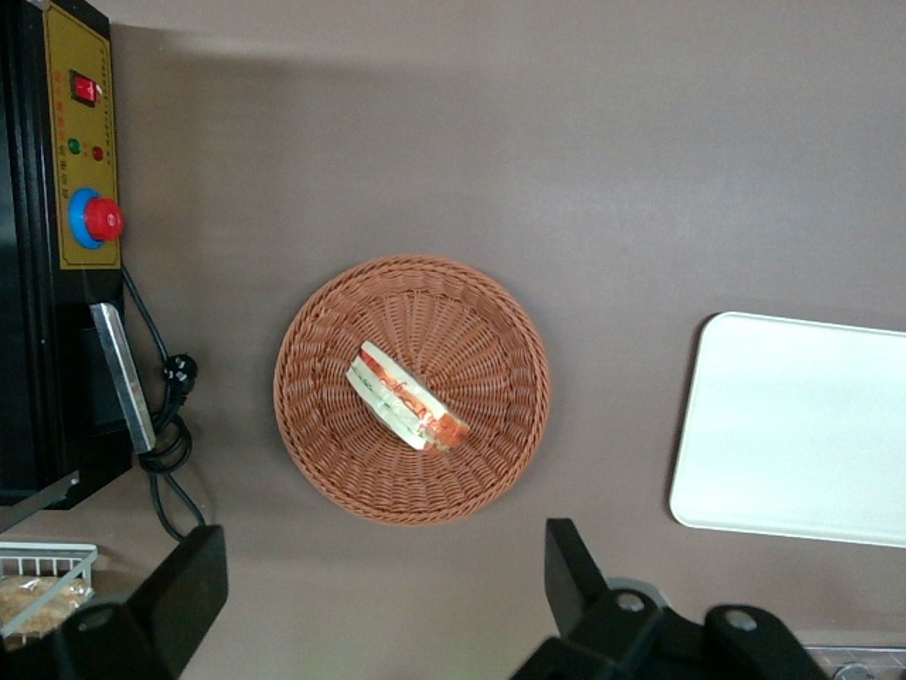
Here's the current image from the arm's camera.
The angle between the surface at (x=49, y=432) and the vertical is 11 degrees.
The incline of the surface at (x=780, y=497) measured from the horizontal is 0 degrees.
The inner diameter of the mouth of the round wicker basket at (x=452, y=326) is 0.276 m.
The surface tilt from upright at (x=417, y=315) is 88 degrees.
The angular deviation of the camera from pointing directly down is 7 degrees.
